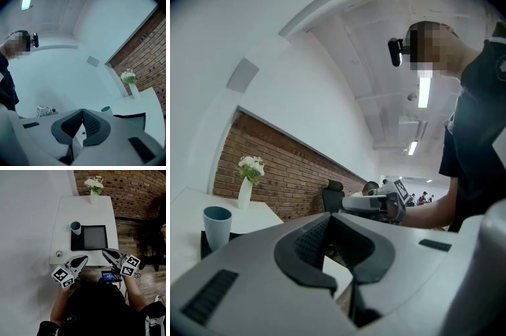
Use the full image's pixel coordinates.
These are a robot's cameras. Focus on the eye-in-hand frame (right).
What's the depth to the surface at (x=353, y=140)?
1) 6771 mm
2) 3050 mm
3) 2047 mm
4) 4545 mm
3)
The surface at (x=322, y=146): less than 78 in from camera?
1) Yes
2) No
1)
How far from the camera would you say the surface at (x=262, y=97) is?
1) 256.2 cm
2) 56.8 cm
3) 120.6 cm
2)
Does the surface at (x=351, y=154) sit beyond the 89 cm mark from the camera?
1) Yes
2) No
1)
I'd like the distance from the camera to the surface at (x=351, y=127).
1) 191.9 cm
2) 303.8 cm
1)
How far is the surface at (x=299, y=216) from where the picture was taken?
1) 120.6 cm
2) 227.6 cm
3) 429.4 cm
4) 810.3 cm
1)
